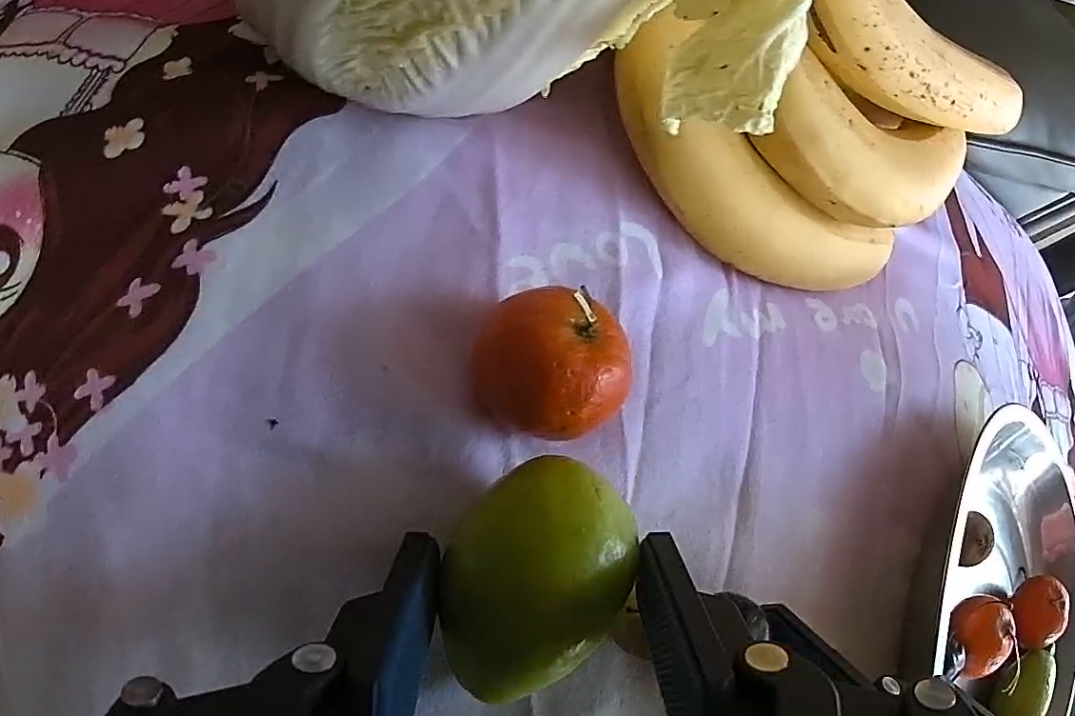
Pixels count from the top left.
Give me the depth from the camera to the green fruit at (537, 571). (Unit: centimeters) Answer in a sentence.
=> In this image, the depth of the green fruit at (537, 571) is roughly 10.6 cm.
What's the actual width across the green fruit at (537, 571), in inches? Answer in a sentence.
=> A grasp on the green fruit at (537, 571) requires a jaw opening of about 1.9 in.
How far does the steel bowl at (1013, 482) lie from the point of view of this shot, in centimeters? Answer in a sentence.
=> Along the camera's viewing axis, the steel bowl at (1013, 482) is 24.3 cm out.
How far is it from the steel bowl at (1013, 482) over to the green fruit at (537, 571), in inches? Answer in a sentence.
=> Going straight from the steel bowl at (1013, 482) to the green fruit at (537, 571) covers 11.9 in.
